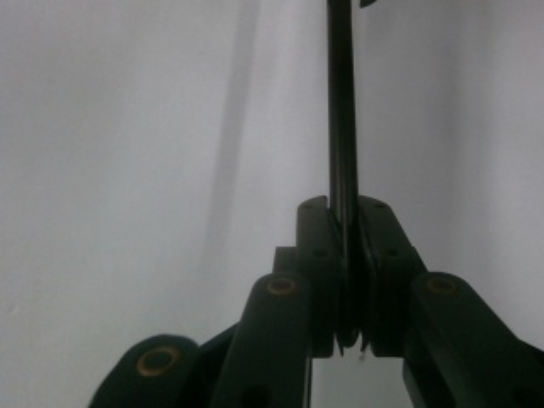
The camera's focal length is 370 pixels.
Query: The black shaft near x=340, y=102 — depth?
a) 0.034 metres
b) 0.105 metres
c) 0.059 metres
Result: b) 0.105 metres
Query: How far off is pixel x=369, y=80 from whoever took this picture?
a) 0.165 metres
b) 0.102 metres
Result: a) 0.165 metres
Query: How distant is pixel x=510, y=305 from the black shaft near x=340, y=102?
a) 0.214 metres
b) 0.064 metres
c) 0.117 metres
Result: c) 0.117 metres
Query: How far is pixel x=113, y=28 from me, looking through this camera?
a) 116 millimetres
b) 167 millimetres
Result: b) 167 millimetres
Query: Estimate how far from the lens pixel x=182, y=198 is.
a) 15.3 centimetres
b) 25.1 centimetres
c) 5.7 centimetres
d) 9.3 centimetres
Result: a) 15.3 centimetres
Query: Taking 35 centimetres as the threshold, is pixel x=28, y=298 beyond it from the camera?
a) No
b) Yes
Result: a) No
